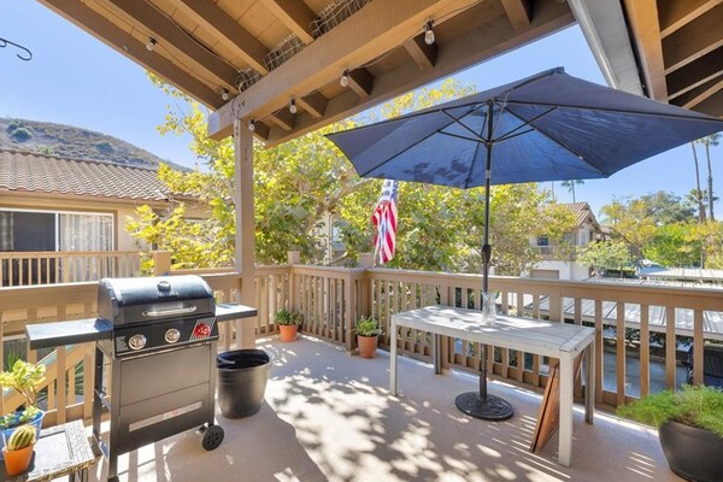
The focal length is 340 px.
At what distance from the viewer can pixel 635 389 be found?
7.81 meters

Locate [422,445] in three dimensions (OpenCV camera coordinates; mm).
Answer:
(404, 1365, 2271)

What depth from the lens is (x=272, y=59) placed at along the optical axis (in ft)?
10.3

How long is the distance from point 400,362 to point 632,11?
3373 millimetres

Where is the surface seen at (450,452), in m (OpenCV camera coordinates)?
(0.57, 1.37, 2.20)

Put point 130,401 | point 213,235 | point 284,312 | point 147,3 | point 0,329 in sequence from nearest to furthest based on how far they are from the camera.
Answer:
point 130,401 → point 0,329 → point 147,3 → point 284,312 → point 213,235

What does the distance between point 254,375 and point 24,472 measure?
4.31 feet

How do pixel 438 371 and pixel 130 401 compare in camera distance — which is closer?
pixel 130 401

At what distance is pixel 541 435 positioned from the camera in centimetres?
221

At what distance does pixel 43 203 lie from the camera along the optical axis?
6.62 m

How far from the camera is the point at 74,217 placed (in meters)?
7.15

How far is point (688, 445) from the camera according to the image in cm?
192

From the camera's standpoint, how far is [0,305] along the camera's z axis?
2.16 metres

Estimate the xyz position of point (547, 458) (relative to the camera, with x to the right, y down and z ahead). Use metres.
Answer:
(1.17, 1.37, 2.15)

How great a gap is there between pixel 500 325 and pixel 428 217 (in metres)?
4.28

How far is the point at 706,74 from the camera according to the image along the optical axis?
8.28 ft

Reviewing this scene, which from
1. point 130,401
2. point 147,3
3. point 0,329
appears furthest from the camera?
point 147,3

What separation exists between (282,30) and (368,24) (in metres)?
1.02

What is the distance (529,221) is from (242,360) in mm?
9008

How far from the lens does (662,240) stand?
1680 centimetres

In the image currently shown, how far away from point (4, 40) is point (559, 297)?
423 cm

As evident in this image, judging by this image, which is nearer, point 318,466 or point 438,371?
point 318,466

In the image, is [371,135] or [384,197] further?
[384,197]
